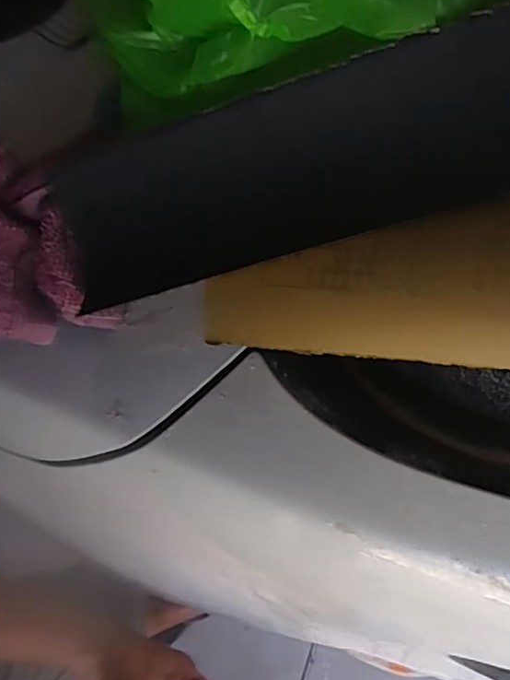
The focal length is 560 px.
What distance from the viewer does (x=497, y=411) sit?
219 mm

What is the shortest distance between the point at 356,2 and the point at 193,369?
0.549 ft

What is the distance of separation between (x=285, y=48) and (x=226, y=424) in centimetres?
16.5

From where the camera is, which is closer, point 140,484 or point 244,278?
point 244,278

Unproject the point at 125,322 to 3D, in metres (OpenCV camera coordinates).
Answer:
(-0.063, -0.008, 0.299)

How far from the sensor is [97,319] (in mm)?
294

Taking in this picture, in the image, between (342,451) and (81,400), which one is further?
(81,400)

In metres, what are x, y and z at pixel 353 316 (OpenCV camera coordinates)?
(0.042, -0.009, 0.226)

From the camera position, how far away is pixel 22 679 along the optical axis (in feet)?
2.013

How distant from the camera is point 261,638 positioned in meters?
1.142

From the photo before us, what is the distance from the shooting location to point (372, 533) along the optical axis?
0.726ft

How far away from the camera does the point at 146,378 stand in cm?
28.7

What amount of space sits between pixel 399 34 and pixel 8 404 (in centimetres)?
27.0

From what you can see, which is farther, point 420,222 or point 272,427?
point 272,427

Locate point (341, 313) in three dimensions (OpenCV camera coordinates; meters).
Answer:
(0.037, -0.010, 0.229)

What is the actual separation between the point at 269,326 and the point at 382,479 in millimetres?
83

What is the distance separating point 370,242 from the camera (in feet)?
0.726

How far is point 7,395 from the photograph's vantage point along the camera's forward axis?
0.328 meters

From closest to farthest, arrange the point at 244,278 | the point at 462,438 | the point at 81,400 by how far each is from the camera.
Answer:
the point at 462,438 < the point at 244,278 < the point at 81,400

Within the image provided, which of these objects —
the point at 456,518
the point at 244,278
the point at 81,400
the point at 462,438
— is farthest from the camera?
the point at 81,400

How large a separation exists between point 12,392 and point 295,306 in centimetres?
17.5

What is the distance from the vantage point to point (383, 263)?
0.217 m
